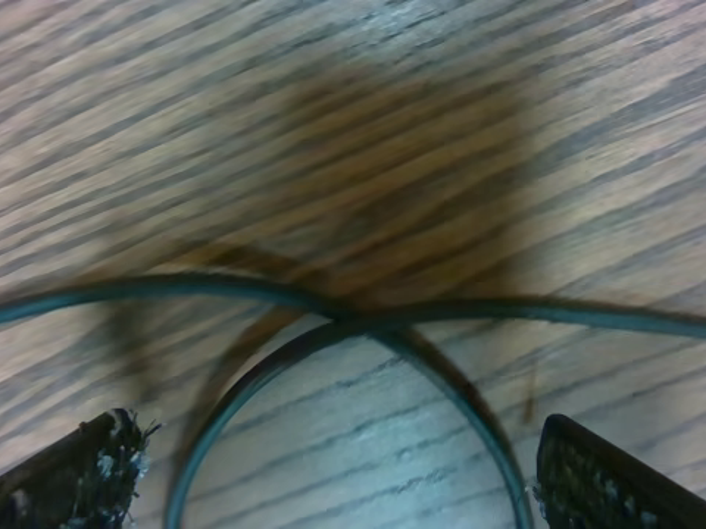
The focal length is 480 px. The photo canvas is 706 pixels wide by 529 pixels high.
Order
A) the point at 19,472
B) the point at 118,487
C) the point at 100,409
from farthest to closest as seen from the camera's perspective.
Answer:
the point at 100,409
the point at 118,487
the point at 19,472

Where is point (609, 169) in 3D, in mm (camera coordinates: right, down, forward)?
(48, -18, 90)

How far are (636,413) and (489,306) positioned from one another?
42mm

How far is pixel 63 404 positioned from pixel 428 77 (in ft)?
0.35

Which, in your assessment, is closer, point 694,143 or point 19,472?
point 19,472

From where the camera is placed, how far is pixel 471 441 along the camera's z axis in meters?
0.11

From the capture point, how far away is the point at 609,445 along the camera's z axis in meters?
0.08

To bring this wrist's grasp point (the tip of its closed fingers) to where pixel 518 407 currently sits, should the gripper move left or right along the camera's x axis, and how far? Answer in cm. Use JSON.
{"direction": "right", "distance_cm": 3.8}

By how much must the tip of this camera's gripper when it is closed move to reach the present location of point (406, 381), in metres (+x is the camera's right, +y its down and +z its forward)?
(0.013, -0.009, 0.009)

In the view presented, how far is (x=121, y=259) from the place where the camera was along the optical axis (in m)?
0.10

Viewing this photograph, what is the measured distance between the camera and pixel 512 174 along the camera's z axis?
90 mm

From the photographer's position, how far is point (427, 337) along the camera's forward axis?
10.0 cm

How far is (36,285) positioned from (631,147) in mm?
122

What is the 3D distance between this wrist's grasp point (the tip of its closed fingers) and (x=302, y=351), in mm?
20

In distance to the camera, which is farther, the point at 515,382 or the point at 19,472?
the point at 515,382

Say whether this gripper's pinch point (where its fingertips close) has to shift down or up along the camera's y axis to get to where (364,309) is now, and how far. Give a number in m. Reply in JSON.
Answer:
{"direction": "up", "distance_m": 0.025}

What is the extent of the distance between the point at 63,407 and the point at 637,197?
5.14 inches

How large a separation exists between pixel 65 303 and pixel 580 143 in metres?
0.11

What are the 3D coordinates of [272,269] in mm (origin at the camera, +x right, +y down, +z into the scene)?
(-16, 1, 97)

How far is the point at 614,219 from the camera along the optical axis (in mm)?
92

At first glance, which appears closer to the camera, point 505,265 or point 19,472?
point 19,472

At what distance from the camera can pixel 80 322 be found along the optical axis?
102 millimetres

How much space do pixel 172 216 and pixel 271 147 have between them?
25 millimetres

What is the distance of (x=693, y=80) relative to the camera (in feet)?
0.28

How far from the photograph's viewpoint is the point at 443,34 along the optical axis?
8.4 centimetres

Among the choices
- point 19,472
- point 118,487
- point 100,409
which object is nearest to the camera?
point 19,472

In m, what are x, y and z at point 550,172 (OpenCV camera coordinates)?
(0.037, -0.017, 0.090)
